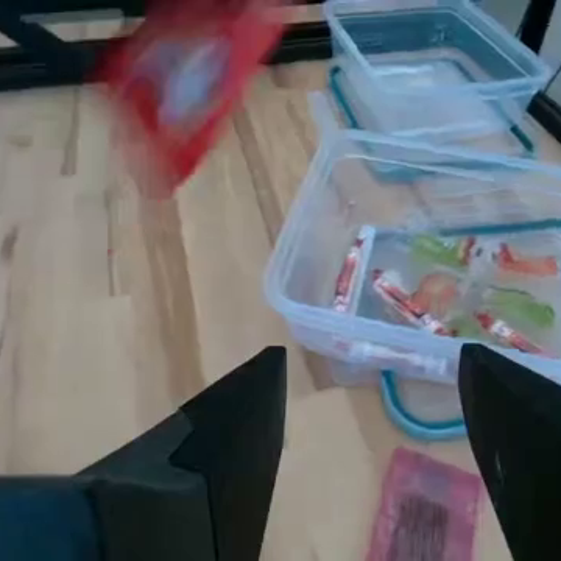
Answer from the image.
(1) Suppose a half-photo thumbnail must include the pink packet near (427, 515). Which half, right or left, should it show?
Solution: right
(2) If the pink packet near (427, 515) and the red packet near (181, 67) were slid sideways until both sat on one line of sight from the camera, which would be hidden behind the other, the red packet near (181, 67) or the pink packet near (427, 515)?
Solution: the pink packet
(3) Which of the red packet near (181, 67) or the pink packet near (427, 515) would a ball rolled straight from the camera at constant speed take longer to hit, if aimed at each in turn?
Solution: the pink packet
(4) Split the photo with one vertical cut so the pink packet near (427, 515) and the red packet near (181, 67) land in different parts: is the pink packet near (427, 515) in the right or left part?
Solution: right
